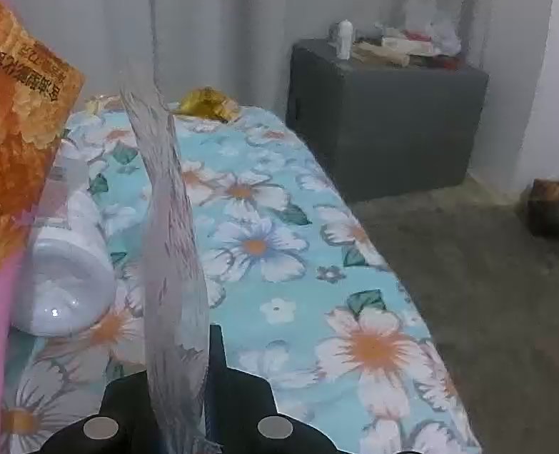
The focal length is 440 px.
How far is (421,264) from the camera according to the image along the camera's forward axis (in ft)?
3.584

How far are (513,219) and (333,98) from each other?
71.5 centimetres

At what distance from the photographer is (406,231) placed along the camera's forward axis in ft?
3.937

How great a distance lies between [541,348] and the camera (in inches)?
34.33

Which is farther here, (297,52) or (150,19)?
(297,52)

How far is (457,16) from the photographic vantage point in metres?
1.412

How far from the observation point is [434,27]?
1.315 m

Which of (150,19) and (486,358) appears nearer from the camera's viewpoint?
(486,358)

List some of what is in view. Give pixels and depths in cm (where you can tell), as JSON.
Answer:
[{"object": "dark grey cabinet", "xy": [389, 124], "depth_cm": 120.0}, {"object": "white plastic bottle", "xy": [68, 281]}]

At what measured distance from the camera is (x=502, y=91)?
1317 mm

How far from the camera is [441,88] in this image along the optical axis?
119.2 cm

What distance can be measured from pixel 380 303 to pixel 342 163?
3.291 ft

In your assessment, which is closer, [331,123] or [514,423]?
[514,423]

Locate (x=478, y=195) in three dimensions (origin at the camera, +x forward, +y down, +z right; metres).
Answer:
(1.399, -0.106, 0.687)

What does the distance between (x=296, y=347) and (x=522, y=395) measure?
2.619 feet

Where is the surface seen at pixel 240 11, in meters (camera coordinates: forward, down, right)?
(1.118, -0.596, -0.086)

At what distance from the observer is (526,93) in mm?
1222

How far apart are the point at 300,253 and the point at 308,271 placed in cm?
1.9
